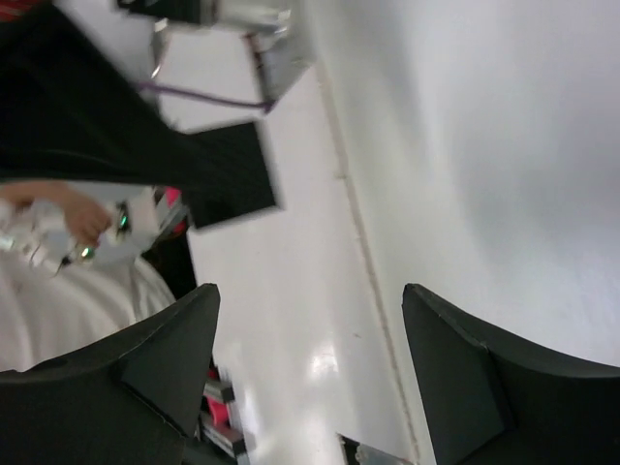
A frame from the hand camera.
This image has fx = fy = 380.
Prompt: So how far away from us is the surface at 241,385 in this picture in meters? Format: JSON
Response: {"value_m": 0.734}

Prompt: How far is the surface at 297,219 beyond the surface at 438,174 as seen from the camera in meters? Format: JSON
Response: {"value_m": 0.174}

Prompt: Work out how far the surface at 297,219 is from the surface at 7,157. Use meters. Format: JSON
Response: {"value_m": 0.334}

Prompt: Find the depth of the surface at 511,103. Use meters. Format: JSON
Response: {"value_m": 0.236}

